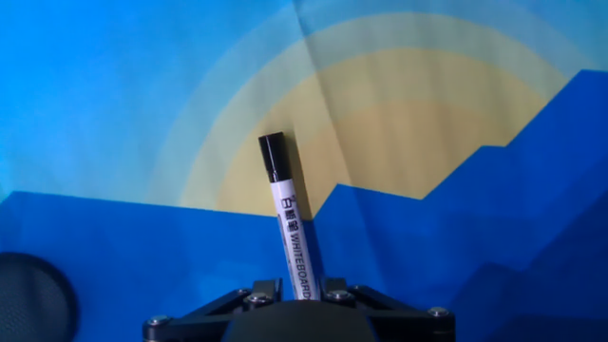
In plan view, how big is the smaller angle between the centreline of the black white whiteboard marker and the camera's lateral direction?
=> 77°
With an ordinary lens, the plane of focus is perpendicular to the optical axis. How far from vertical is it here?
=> 85°
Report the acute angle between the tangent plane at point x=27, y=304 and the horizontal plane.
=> 18°
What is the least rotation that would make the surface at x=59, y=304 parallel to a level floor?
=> 61°
